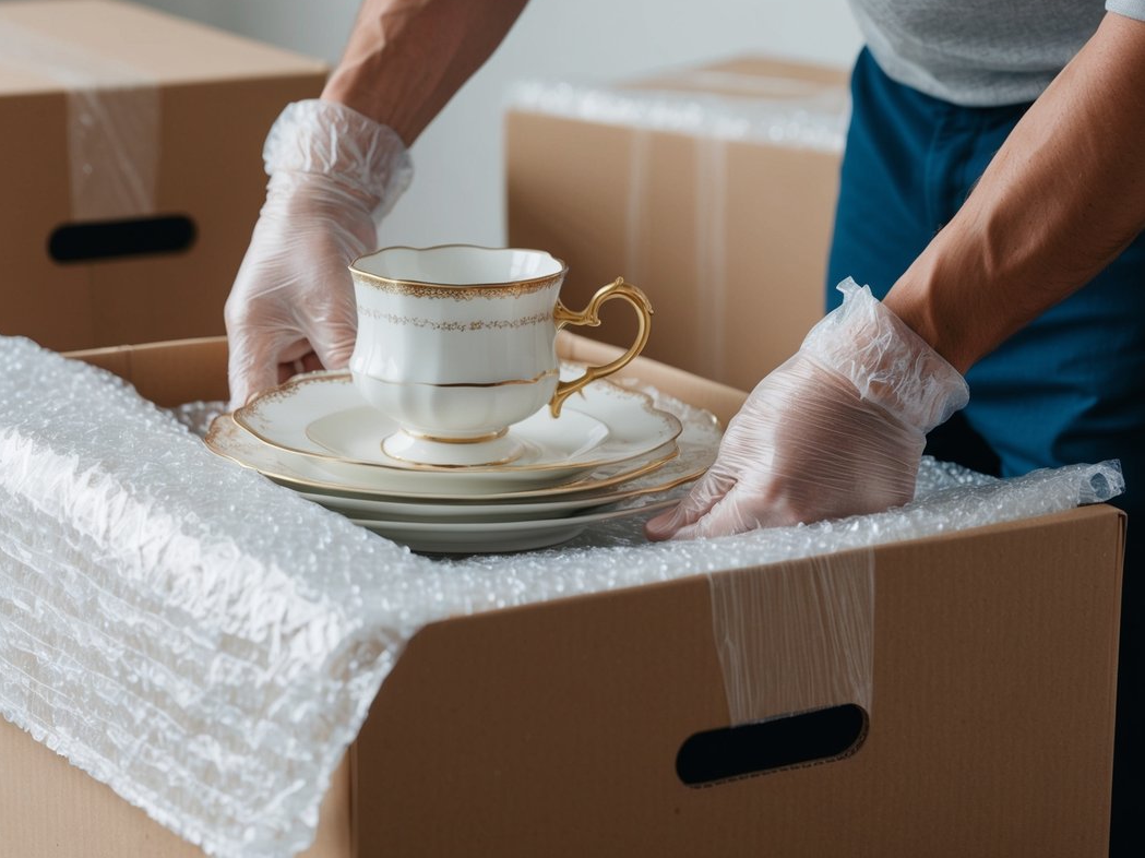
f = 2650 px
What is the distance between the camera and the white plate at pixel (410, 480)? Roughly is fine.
1.06 metres.
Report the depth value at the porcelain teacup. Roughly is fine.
Around 1.07 metres.
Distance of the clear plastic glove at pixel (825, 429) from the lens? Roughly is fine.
It's about 1.07 metres away.
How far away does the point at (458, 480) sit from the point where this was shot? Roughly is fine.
Around 1.06 metres.
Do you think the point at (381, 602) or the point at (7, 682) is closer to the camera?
Looks like the point at (381, 602).
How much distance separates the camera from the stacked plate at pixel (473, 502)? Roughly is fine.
Estimated at 1.05 metres.
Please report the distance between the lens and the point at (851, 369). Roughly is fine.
It's roughly 1.07 metres from the lens.
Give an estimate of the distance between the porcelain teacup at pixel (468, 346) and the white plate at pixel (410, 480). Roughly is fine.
0.06 metres
